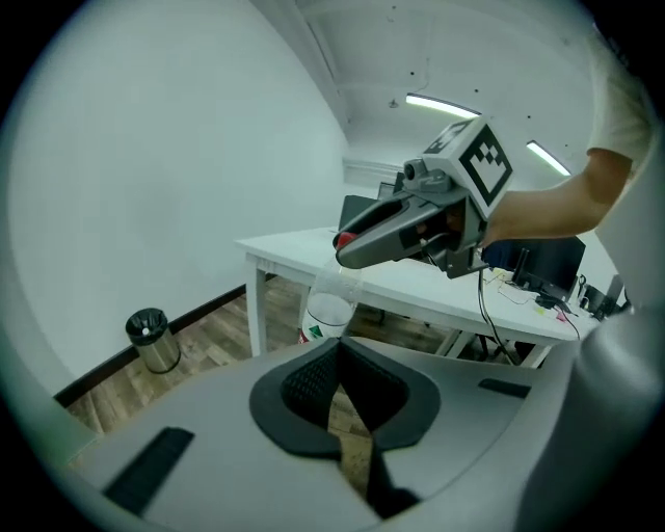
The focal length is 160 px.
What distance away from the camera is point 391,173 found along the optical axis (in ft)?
9.943

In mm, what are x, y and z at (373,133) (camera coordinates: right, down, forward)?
(900, -2990, 2936)

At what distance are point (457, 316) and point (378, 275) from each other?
9.58 inches

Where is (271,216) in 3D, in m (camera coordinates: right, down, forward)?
(-0.653, -0.495, 1.544)

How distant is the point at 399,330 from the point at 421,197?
152.6 centimetres

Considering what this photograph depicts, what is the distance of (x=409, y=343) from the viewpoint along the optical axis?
1232 millimetres

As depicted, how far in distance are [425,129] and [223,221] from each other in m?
4.207

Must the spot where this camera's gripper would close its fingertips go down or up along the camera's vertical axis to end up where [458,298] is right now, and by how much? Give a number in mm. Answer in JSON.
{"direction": "down", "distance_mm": 48}

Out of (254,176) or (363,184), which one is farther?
(363,184)

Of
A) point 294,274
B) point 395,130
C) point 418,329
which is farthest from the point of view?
point 395,130

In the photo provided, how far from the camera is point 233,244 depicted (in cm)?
118.0

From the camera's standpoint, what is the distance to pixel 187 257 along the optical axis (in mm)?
815

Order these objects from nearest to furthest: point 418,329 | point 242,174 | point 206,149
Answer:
point 206,149 < point 242,174 < point 418,329

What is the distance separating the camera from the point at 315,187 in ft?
7.335

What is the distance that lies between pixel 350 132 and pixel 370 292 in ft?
13.718

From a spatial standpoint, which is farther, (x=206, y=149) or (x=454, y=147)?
(x=206, y=149)

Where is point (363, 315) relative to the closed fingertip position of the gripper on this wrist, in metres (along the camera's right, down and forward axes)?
(0.282, 0.465, 1.407)

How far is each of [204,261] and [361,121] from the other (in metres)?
4.224

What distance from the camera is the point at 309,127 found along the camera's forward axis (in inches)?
62.92

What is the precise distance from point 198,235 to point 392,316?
186.3cm

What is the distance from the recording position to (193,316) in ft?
2.991

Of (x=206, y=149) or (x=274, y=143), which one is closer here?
(x=206, y=149)

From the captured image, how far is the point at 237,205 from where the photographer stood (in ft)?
3.619

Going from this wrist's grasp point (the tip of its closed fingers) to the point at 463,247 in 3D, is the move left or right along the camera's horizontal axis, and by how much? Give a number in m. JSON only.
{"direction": "right", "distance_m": 0.107}

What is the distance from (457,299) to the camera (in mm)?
372

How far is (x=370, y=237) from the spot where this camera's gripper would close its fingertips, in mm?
84

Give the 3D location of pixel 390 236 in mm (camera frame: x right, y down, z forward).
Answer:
(46, -23, 125)
